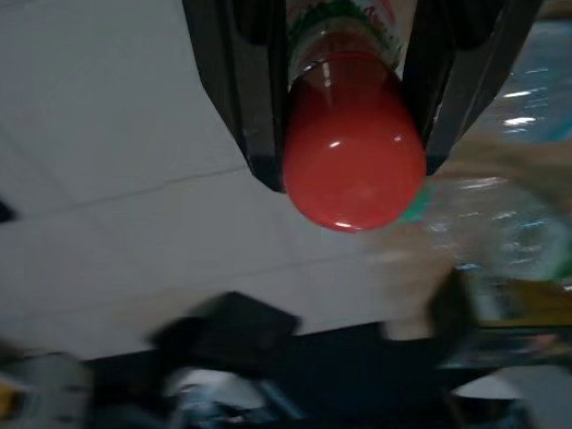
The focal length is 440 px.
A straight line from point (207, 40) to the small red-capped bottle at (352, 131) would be 1 inch long.
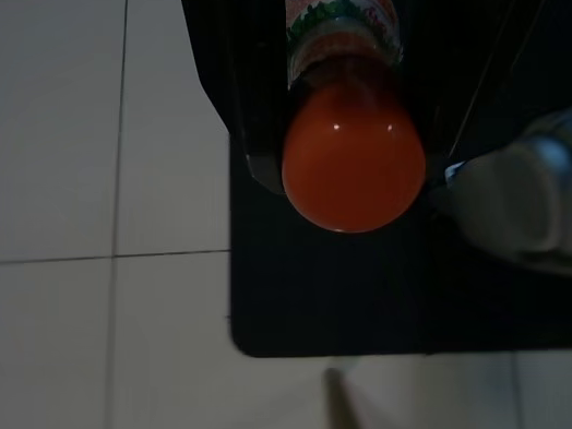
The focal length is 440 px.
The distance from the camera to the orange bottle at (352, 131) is 3 inches.
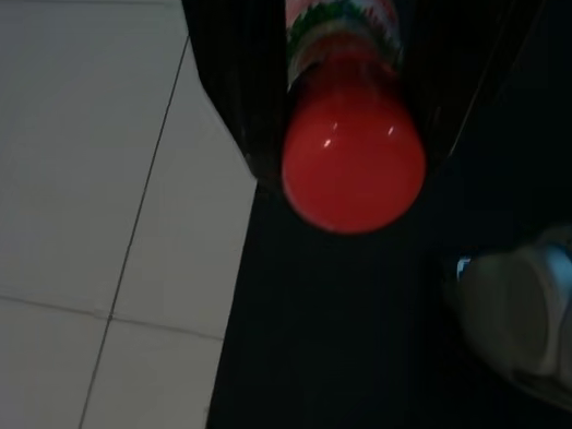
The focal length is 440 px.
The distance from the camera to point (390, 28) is 4 inches.
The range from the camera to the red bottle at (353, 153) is 3 inches.
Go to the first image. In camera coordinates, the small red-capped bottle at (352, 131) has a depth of 3 inches.
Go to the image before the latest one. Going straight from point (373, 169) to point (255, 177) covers 1 inch.
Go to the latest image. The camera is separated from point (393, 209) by 3 inches.
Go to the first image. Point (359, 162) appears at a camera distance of 3 inches.
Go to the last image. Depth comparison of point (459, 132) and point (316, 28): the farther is point (316, 28).
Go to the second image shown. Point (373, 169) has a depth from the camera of 3 inches.
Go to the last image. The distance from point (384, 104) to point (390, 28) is 2 inches.
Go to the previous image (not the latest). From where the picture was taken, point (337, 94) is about 3 inches away.
